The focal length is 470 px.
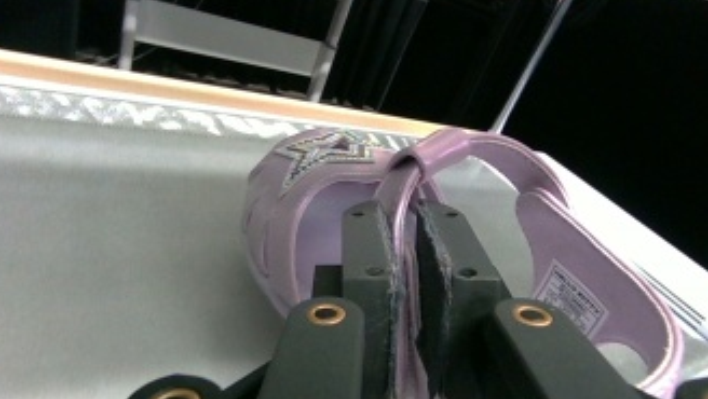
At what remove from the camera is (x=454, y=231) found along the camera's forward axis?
0.092 m

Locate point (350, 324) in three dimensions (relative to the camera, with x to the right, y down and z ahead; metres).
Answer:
(0.000, 0.018, 0.069)

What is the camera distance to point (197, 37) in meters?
1.638

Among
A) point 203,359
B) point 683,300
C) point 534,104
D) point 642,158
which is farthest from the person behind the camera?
point 534,104

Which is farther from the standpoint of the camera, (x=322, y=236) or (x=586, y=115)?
(x=586, y=115)

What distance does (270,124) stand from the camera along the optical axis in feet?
1.105

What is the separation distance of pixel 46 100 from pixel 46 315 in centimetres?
15.5

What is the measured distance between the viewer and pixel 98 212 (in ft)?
0.675

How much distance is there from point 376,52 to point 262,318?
1.845 m

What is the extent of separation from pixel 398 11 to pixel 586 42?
0.742 m

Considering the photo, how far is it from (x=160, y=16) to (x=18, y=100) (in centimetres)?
149.3

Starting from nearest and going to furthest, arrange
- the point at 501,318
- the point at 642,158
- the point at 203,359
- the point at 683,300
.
the point at 501,318
the point at 203,359
the point at 683,300
the point at 642,158

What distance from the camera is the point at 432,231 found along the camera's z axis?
9.2cm

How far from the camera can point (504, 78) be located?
157.4 centimetres

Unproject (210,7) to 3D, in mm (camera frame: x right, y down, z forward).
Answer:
(-555, -743, 1829)

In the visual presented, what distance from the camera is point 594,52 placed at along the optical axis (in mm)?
1293

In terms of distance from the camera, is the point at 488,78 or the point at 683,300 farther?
the point at 488,78

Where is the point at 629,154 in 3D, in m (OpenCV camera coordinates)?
(0.709, -0.116, 1.197)

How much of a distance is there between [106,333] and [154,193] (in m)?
0.089

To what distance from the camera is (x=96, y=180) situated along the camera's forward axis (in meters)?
0.224

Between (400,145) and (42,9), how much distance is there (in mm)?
1186

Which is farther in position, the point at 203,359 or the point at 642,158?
the point at 642,158

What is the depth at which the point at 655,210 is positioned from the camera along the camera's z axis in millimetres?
1140
